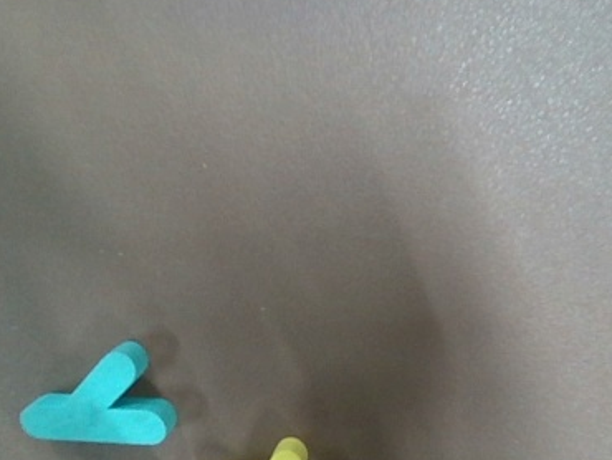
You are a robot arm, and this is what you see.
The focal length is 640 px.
Query: Camera distance of pixel [121, 439]? I need it in inches.
Result: 6 inches.
Query: Camera distance of pixel [508, 414]? I need it in inches.
Result: 5 inches.
Query: Camera distance of pixel [85, 288]? I need it in inches.
Result: 6 inches.
Query: Camera distance of pixel [497, 349]? I need it in inches.
Result: 5 inches.
Query: Camera distance of pixel [470, 283]? I need it in inches.
Result: 5 inches.
Query: Camera distance of pixel [455, 43]? I need it in inches.
Result: 5 inches.
Query: what depth is pixel [303, 323] at
I need it in inches.
Result: 6 inches.
